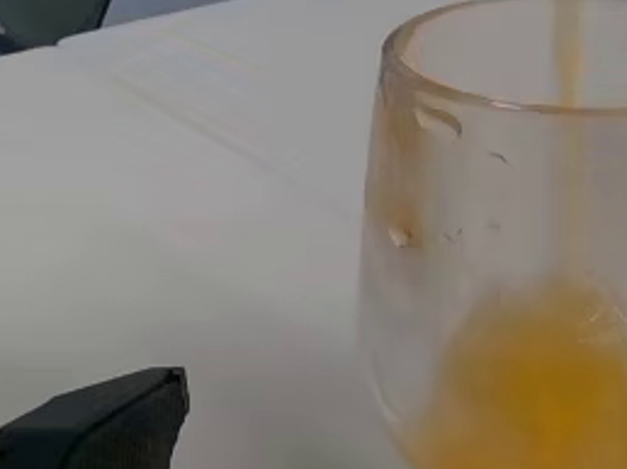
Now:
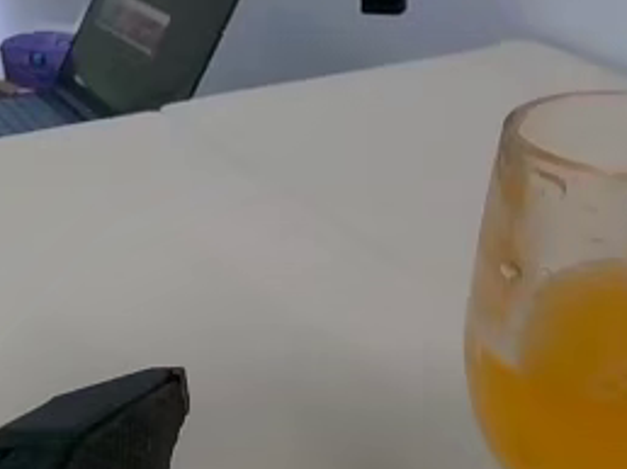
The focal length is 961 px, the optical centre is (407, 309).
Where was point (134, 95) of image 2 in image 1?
[41, 30]
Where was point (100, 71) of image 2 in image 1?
[3, 5]
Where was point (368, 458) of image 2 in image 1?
[287, 428]
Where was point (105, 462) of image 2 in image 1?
on the gripper
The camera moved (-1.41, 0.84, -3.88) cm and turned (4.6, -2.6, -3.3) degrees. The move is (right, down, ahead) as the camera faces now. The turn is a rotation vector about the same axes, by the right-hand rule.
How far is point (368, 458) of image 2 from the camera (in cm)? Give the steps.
Same point in image 1: (287, 428)
Lens distortion: small
With the camera's turn undone = (287, 428) rotated by (-4.6, 2.6, 3.3) degrees = (321, 501)
Disparity in x = 321 − 368 = -47 px
Pixels from centre = 321 − 407 = -86 px
Depth = (focal length × move right − pixels from centre × move ahead) ÷ disparity = (961 × (-1.41) − (-86) × (-3.88)) ÷ (-47) = (-1355.01 − 333.68) ÷ (-47) = -1688.69 ÷ (-47) = 35.9 cm
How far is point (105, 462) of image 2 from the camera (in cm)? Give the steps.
Same point in image 1: it moves with the camera, so can't triangulate
Depth by eye ≈ 7.8 cm
